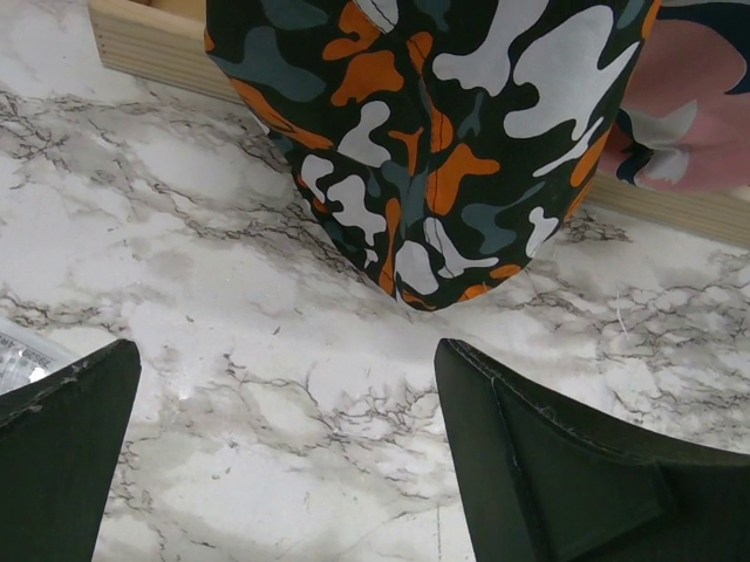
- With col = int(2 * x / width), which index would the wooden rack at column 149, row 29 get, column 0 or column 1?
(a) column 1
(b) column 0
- b
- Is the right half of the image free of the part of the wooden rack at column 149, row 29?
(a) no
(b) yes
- b
